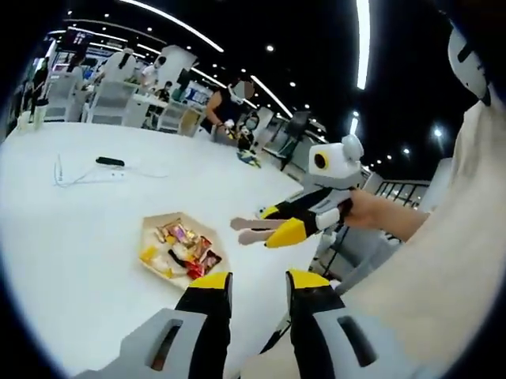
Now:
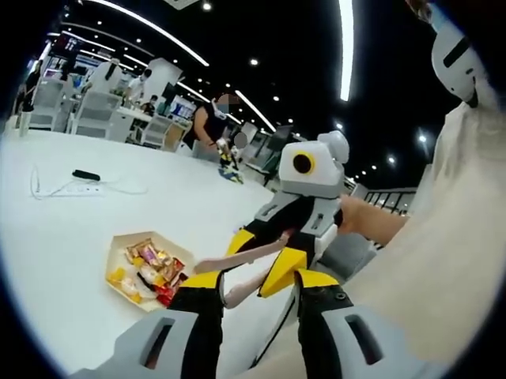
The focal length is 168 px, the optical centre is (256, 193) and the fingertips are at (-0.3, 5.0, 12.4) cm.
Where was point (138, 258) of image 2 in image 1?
[170, 236]
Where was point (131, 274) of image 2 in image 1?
[162, 252]
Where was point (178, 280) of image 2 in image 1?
[206, 257]
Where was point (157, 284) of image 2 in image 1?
[188, 260]
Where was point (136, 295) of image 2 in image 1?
[168, 271]
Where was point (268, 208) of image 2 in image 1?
[296, 194]
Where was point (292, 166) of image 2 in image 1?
[314, 162]
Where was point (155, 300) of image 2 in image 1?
[186, 275]
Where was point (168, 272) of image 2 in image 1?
[197, 249]
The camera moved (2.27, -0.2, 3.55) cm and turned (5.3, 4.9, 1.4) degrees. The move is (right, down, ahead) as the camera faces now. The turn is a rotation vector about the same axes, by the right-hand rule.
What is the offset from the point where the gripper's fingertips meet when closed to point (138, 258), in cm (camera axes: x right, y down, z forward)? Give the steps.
Same point in image 1: (170, 236)
Lens distortion: too large to triangulate
Depth: about 24.0 cm
Right of the camera: about -22.0 cm
Down from the camera: about 12.1 cm
Offset = (right, down, depth) - fingertips = (-22.0, 12.1, 24.0) - (-0.3, 5.0, 12.4) = (-21.7, 7.1, 11.6) cm
Is that point where the fingertips would close? no
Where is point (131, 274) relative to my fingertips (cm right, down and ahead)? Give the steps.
Same point in image 1: (162, 252)
Lens distortion: too large to triangulate
Depth: about 21.9 cm
Right of the camera: about -23.0 cm
Down from the camera: about 14.9 cm
Offset = (right, down, depth) - fingertips = (-23.0, 14.9, 21.9) - (-0.3, 5.0, 12.4) = (-22.7, 9.9, 9.5) cm
Is that point where the fingertips would close? no
